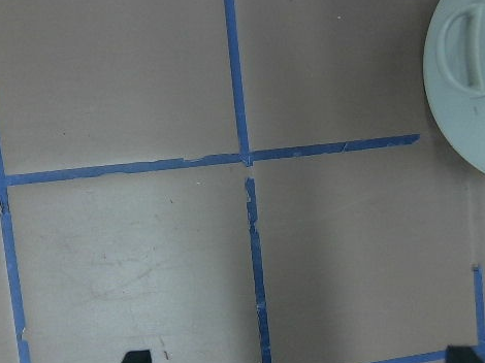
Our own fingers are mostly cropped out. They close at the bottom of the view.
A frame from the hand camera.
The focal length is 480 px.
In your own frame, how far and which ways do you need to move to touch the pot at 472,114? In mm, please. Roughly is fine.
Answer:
right: 173 millimetres, up: 94 millimetres, forward: 263 millimetres
